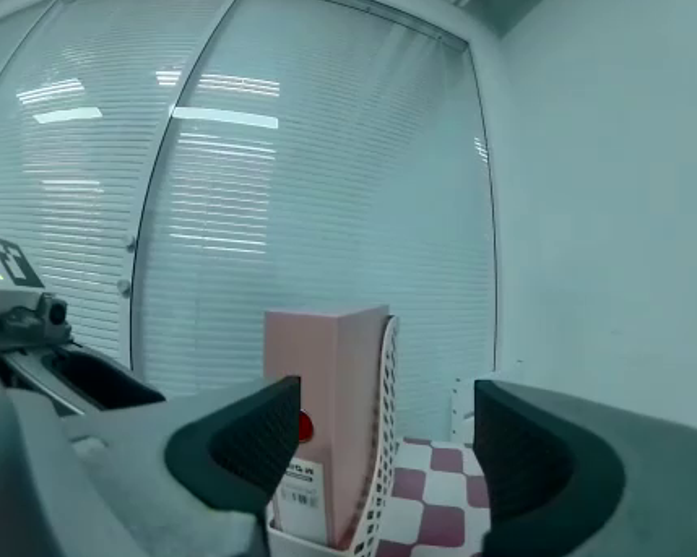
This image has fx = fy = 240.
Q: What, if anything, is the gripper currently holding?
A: The gripper does not appear to be holding anything.
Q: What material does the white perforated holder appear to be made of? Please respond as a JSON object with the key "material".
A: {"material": "plastic"}
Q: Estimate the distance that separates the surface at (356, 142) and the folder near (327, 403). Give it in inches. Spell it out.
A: Twenty-nine inches.
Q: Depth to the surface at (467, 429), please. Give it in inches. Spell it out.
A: Twenty-four inches.
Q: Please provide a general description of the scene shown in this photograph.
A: A pink box-like file with a red circle and a white label stands upright in a white perforated holder, beside a surface with a checkered pattern. Behind it are large glass panels with horizontal blinds, and a plain pale wall is on the right. Two dark-tipped gripper fingers extend into the foreground, and part of some other equipment is visible on the left.
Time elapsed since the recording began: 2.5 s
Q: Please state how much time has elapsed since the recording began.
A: 2.5 s
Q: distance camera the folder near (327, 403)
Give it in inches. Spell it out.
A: Seven inches.
